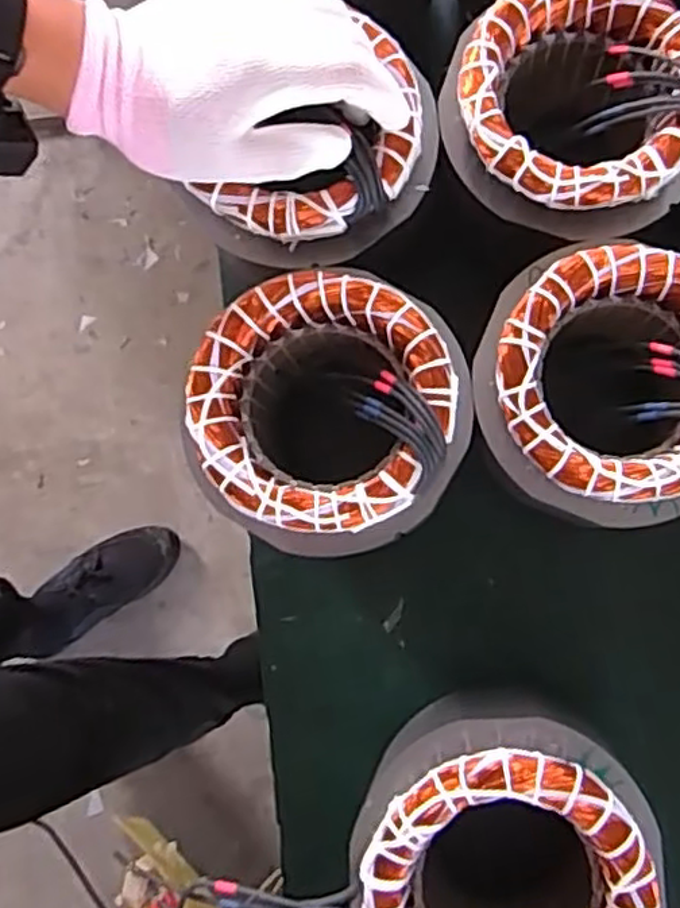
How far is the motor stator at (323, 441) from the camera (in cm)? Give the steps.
Edges: (182, 414), (473, 414)
True span ≈ 16.7 cm
Apparent span = 473 − 182 = 291 px
Focal length ≈ 790 px
Depth = focal length × true span / apparent span = 790 × 16.7 / 291 = 45.3 cm
